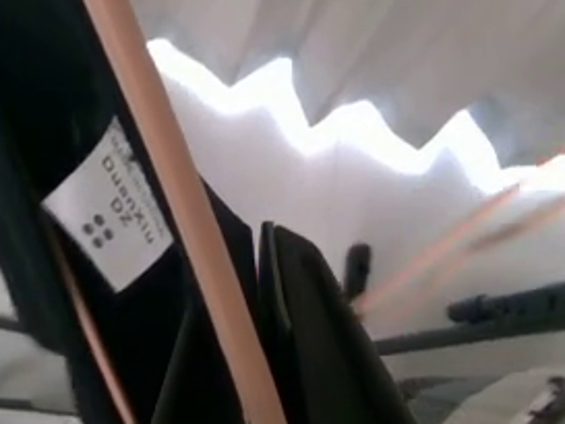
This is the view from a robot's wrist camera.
Q1. Quick one: depth of the surface at [294, 1] (centimetres)? Digits only.
A1. 103.6

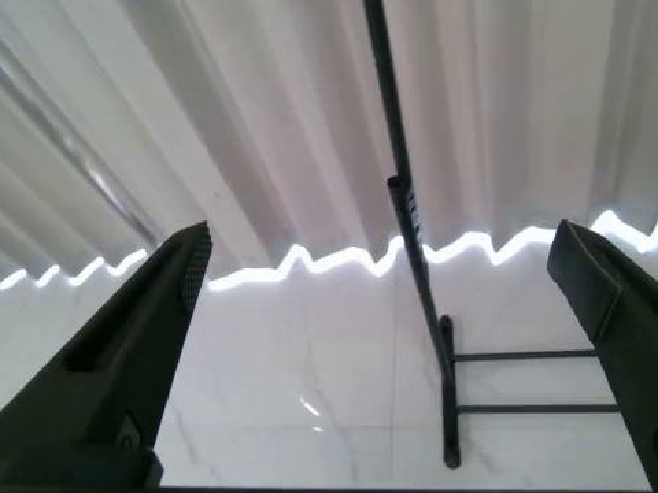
Q2. Quick one: depth of the surface at [539, 208] (centimetres)? Digits only.
A2. 123.8

